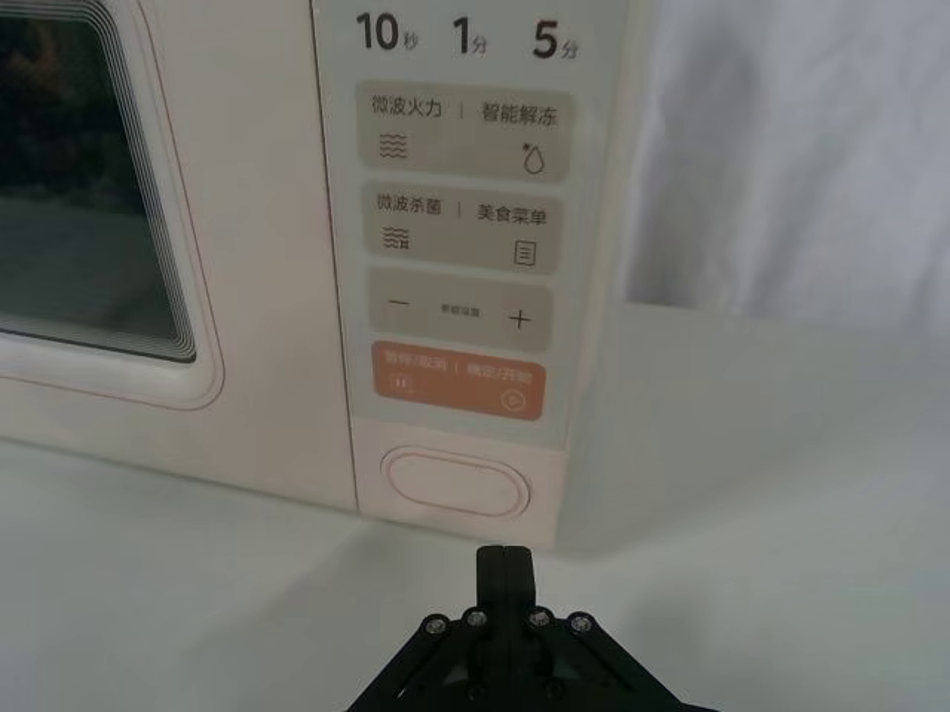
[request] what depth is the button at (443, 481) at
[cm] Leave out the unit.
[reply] 22.2
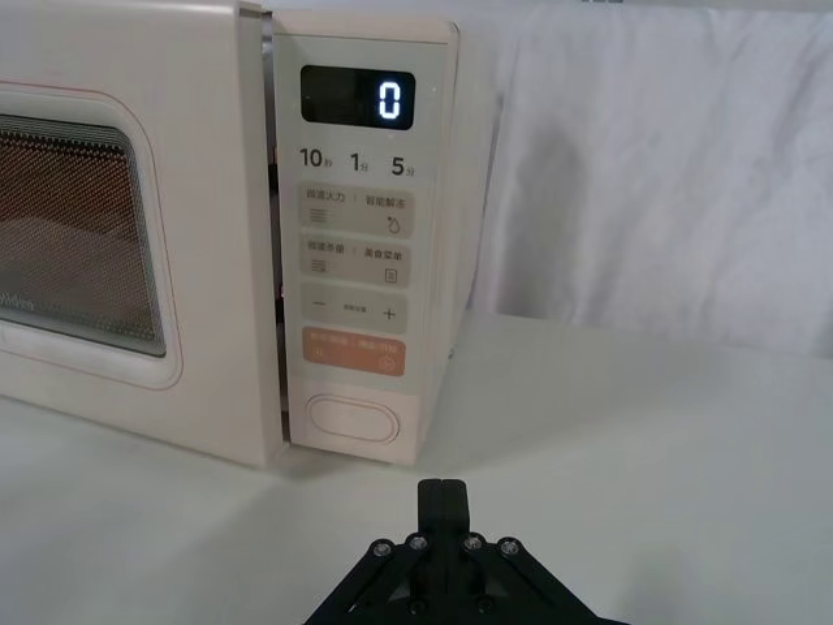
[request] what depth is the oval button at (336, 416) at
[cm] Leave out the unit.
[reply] 30.7
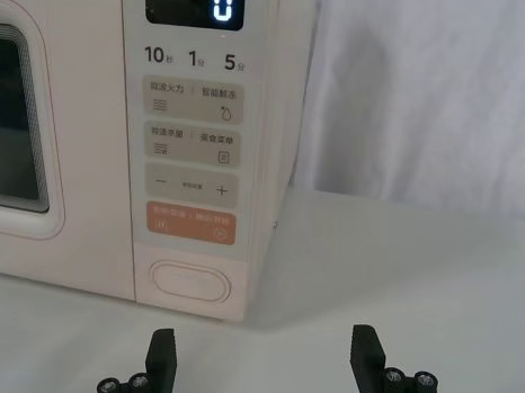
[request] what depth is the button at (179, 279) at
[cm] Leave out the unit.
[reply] 30.6
